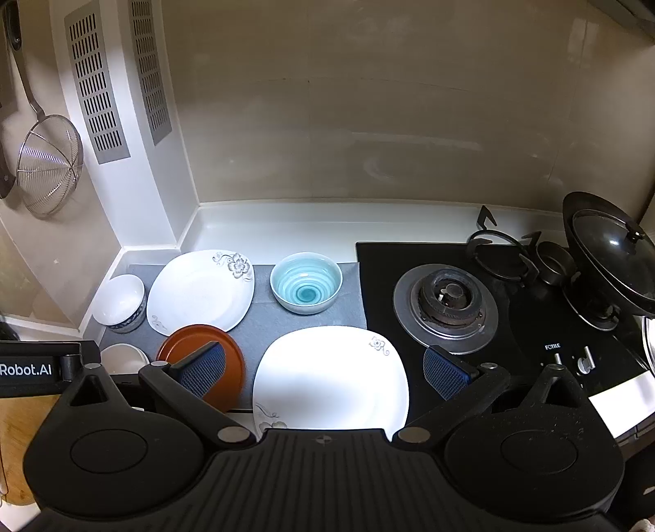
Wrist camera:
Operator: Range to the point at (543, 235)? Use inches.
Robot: approximately 23.1 in
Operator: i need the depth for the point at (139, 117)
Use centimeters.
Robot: approximately 37.4 cm
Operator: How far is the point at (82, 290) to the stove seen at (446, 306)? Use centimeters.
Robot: approximately 65.3 cm
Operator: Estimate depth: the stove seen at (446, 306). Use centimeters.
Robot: approximately 45.1 cm
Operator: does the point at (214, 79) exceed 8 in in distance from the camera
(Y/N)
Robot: Y
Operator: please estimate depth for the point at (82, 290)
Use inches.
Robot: approximately 17.1 in
